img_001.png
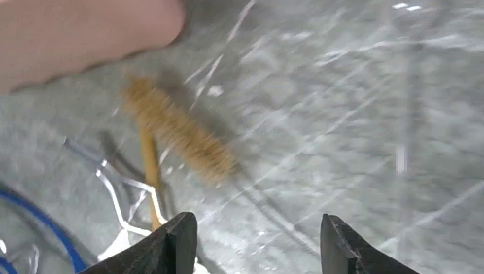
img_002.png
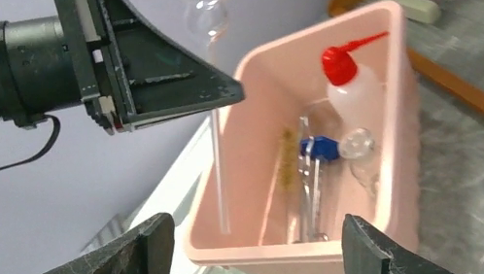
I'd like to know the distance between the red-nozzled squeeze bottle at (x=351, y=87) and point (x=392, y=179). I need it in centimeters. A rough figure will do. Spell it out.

Sixteen centimetres.

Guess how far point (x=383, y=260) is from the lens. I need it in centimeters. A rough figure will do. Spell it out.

Nine centimetres.

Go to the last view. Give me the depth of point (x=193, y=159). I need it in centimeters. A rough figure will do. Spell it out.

Seventy-four centimetres.

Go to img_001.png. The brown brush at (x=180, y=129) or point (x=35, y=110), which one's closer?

The brown brush at (x=180, y=129).

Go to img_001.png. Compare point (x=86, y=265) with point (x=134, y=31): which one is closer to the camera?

Point (x=134, y=31).

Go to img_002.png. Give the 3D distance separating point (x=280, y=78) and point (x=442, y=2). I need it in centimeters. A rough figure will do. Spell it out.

Twenty-seven centimetres.

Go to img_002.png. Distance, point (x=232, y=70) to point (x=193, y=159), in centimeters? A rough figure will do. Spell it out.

Eighteen centimetres.

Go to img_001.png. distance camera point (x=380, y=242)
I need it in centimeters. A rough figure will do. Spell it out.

Twenty-three centimetres.

